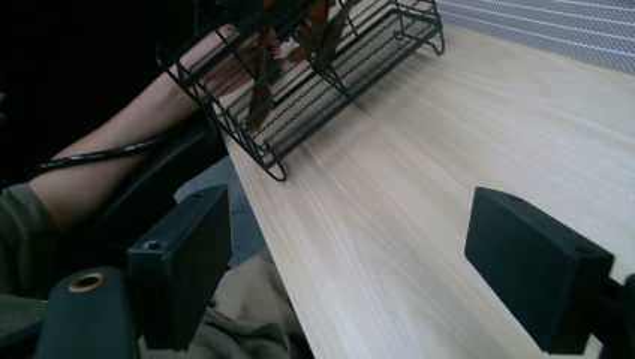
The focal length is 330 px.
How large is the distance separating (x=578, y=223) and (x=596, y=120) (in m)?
0.073

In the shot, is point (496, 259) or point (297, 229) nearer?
point (496, 259)

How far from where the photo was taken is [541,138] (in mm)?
210

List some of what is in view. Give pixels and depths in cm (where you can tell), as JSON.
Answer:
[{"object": "basket", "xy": [315, 74]}, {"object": "forearm", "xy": [98, 180], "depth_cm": 38.0}]

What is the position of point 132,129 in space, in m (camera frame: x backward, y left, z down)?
(-0.380, 0.217, -0.059)

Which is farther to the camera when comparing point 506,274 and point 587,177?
point 587,177

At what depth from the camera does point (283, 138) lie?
1.121 feet

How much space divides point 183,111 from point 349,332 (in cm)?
32.0

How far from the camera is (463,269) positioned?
0.190 meters

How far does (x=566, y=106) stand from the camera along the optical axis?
21.4 cm

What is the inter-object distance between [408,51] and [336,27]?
68 mm

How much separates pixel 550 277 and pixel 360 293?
15.8cm

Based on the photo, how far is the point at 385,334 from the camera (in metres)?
0.192

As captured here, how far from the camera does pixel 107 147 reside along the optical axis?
0.377 metres

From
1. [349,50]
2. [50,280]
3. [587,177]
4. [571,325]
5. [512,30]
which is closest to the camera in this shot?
[571,325]

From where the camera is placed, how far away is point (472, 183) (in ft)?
0.714

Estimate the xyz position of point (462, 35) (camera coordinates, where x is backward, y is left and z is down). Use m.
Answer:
(-0.307, -0.137, -0.137)

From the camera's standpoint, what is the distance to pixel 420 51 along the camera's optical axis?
32.5 centimetres
